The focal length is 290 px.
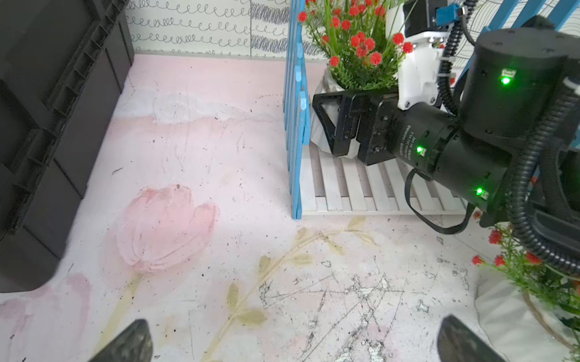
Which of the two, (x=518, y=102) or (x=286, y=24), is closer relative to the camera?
(x=518, y=102)

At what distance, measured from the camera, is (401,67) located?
26.2 centimetres

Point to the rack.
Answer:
(297, 96)

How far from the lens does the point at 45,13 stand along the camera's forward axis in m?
0.28

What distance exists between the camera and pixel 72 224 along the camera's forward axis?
13.20 inches

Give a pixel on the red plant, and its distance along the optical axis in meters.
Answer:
[358,38], 0.255 meters

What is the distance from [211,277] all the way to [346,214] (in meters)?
0.17

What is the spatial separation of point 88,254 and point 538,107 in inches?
16.20

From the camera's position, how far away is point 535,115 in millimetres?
183

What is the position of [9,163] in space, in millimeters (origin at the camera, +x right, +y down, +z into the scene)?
(-227, -14, 241)

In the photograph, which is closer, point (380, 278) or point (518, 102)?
point (518, 102)

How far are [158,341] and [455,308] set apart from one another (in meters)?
0.31

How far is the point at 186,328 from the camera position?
28.6 centimetres

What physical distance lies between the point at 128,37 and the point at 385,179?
18.00 inches

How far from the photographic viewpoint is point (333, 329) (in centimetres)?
29.8

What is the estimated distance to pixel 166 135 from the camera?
42.5 cm

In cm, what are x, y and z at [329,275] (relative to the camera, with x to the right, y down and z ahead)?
(4.4, 9.8, 32.9)

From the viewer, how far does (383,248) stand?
0.35 m

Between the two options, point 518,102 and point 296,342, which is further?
point 296,342
